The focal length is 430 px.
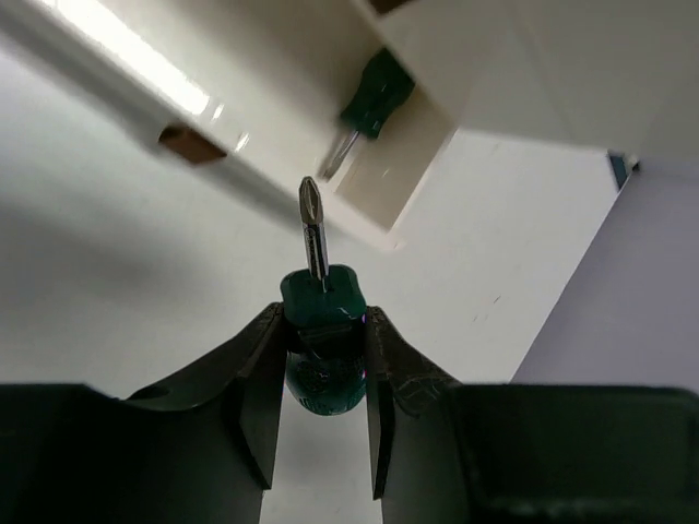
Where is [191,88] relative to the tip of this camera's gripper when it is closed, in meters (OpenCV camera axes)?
(-0.053, -0.086, 0.018)

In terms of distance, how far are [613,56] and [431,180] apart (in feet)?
0.782

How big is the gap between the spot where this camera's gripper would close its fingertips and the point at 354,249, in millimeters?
208

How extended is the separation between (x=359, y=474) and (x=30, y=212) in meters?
0.411

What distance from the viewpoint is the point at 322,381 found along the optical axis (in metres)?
0.136

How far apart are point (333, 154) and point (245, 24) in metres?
0.101

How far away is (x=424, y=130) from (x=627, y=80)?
0.429ft

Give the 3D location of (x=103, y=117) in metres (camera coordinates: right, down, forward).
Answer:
(-0.121, -0.076, 0.216)

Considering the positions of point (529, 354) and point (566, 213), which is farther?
point (529, 354)

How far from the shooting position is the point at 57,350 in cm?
24.0

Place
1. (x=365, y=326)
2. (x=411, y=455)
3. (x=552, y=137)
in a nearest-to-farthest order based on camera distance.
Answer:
(x=411, y=455), (x=365, y=326), (x=552, y=137)

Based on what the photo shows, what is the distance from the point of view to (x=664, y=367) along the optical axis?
577mm

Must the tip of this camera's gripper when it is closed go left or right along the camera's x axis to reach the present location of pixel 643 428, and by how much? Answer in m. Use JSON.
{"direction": "right", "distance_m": 0.028}

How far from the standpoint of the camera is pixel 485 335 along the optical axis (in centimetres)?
54.1

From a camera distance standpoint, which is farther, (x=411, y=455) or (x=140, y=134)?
(x=140, y=134)

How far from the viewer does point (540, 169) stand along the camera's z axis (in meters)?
0.487

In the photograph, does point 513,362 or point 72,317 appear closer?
point 72,317

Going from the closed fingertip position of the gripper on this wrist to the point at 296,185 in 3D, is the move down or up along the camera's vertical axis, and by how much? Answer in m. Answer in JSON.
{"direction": "up", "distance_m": 0.057}

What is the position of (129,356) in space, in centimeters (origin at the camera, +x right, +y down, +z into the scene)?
(-13.3, 5.7, 26.7)

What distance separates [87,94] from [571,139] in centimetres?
23.7

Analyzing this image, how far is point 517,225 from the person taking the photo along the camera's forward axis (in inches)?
19.58

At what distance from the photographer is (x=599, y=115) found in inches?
7.00

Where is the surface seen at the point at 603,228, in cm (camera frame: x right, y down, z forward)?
(43.1, -6.2, 69.9)

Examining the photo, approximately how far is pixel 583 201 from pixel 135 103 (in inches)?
22.42

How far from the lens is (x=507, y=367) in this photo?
61.7 cm

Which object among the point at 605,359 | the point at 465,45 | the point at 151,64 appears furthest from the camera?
the point at 605,359

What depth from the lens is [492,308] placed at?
1.736 feet
